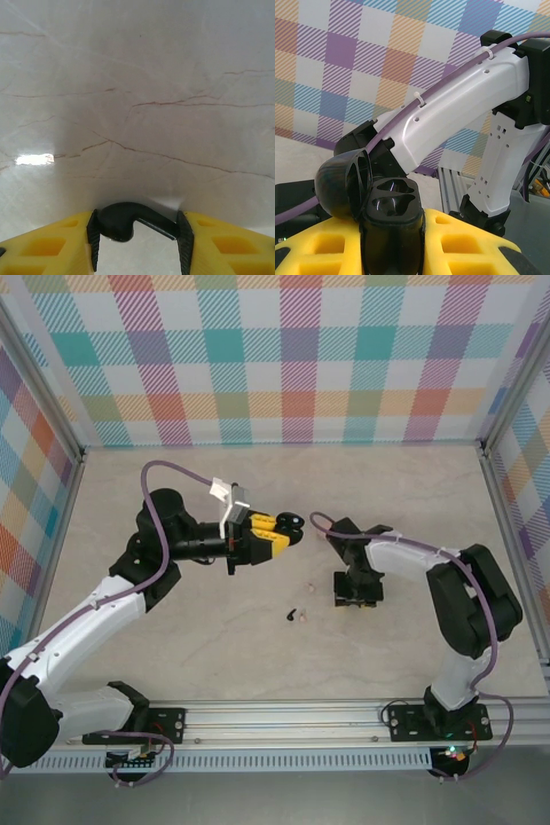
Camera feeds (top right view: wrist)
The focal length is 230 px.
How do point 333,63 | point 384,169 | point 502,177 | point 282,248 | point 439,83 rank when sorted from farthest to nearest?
point 333,63, point 502,177, point 439,83, point 384,169, point 282,248

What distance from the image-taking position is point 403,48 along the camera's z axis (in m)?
0.64

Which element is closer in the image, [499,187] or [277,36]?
[499,187]

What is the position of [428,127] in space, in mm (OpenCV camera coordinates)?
(17, -11, 242)

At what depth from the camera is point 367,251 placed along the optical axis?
0.233 feet

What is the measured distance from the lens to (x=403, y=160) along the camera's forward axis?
239mm

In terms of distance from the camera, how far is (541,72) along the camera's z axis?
0.25 meters

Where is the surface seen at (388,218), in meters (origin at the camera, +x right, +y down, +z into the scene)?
(-0.008, 0.025, 0.069)

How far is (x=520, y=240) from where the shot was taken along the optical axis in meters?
0.61

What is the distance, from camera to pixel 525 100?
0.30 m

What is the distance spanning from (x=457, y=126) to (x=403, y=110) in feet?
0.21

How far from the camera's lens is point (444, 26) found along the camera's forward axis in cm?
61.7

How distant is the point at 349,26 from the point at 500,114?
496mm

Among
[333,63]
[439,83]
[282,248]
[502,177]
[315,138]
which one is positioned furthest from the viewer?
[315,138]

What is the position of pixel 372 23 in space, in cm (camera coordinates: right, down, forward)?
(-11.0, -31.5, 61.3)

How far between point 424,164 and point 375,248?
2.431ft

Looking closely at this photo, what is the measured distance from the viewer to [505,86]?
10.26 inches

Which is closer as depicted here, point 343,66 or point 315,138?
point 343,66

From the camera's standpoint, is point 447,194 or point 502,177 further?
point 447,194

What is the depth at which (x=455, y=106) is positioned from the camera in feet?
0.81

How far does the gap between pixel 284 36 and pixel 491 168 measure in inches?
26.07

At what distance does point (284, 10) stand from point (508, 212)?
0.75 metres
